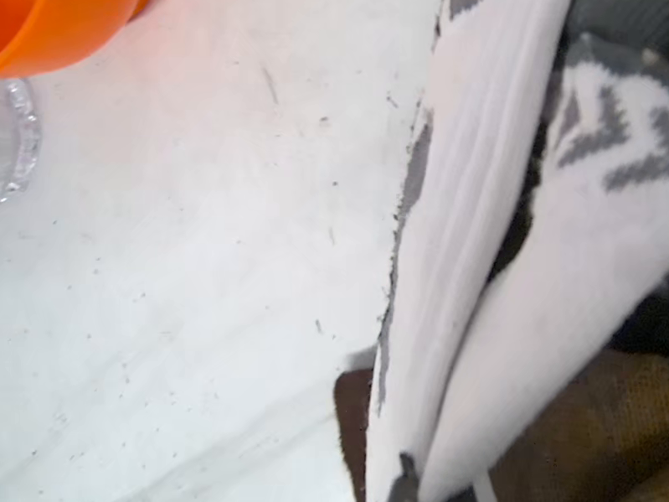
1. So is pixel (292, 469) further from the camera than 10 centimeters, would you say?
yes
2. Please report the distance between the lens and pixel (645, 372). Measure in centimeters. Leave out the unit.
13.8
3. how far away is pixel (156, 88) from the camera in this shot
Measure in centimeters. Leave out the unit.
24.6
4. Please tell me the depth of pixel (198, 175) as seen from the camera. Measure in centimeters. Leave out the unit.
23.8
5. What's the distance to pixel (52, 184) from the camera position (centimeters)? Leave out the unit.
29.1
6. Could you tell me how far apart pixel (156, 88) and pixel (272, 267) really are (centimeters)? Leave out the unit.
8.9
